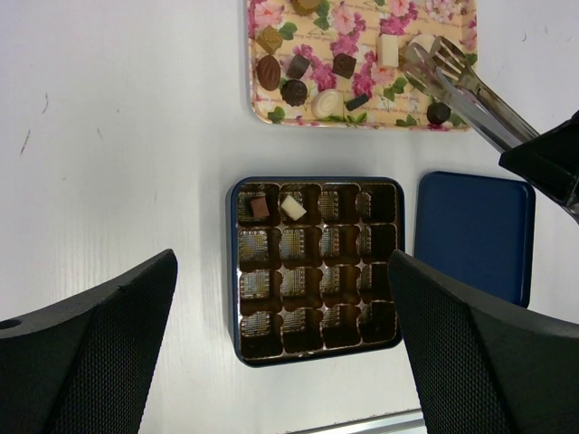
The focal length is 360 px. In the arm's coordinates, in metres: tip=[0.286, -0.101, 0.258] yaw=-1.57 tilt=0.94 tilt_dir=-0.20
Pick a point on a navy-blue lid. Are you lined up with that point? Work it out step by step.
Navy-blue lid: pixel (475, 221)
Spot straight below the gripper: (230, 244)
Gap right in the picture ≈ 0.328 m
Gap up in the picture ≈ 0.027 m
Picture right, in the arm's axes = (cos(yaw), sin(yaw)) = (cos(-1.57), sin(-1.57)) = (0.001, -1.000)
Picture up, in the arm's axes = (-sin(yaw), cos(yaw)) = (1.000, 0.001)
Move = gap right * picture right + gap up * picture up = 0.328 * (0.001, -1.000) + 0.027 * (1.000, 0.001) = (0.027, -0.328) m
New position = tip + move = (0.286, -0.101) + (0.027, -0.328) = (0.313, -0.429) m
Length of the move = sqrt(0.027^2 + (-0.328)^2) = 0.329 m
Lined up (within 0.02 m)? 0.329 >= 0.02, so no
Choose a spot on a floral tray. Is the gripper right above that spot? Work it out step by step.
Floral tray: pixel (348, 26)
Spot straight below the gripper: (230, 244)
Gap right in the picture ≈ 0.138 m
Gap up in the picture ≈ 0.253 m
Picture right, in the arm's axes = (cos(yaw), sin(yaw)) = (cos(-1.57), sin(-1.57)) = (0.001, -1.000)
Picture up, in the arm's axes = (-sin(yaw), cos(yaw)) = (1.000, 0.001)
Move = gap right * picture right + gap up * picture up = 0.138 * (0.001, -1.000) + 0.253 * (1.000, 0.001) = (0.253, -0.138) m
New position = tip + move = (0.286, -0.101) + (0.253, -0.138) = (0.539, -0.239) m
Length of the move = sqrt(0.253^2 + (-0.138)^2) = 0.288 m
Lined up (within 0.02 m)? 0.288 >= 0.02, so no
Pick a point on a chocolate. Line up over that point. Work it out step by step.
Chocolate: pixel (294, 90)
Spot straight below the gripper: (230, 244)
Gap right in the picture ≈ 0.071 m
Gap up in the picture ≈ 0.167 m
Picture right, in the arm's axes = (cos(yaw), sin(yaw)) = (cos(-1.57), sin(-1.57)) = (0.001, -1.000)
Picture up, in the arm's axes = (-sin(yaw), cos(yaw)) = (1.000, 0.001)
Move = gap right * picture right + gap up * picture up = 0.071 * (0.001, -1.000) + 0.167 * (1.000, 0.001) = (0.167, -0.071) m
New position = tip + move = (0.286, -0.101) + (0.167, -0.071) = (0.453, -0.172) m
Length of the move = sqrt(0.167^2 + (-0.071)^2) = 0.181 m
Lined up before the move (within 0.02 m)? 0.181 >= 0.02, so no
